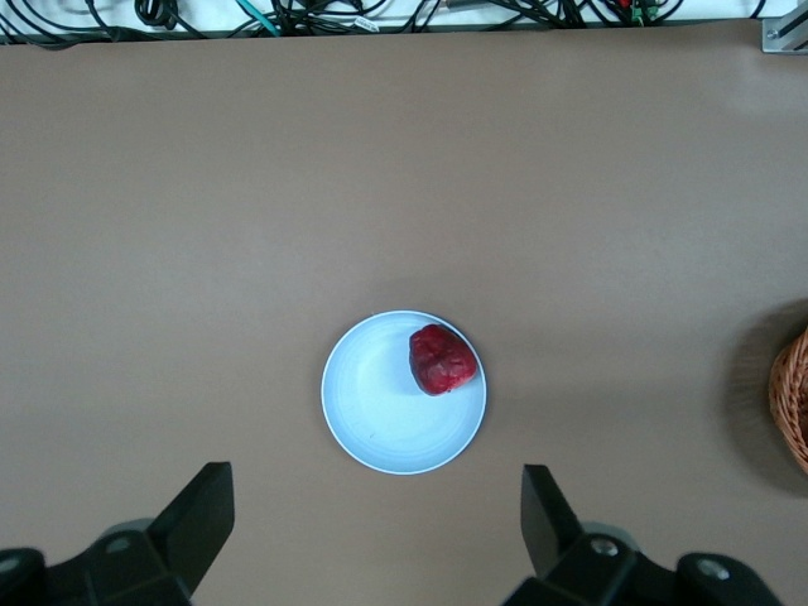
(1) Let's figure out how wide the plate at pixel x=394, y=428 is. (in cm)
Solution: 20.0cm
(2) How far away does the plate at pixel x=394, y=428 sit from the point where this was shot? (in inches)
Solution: 24.2in
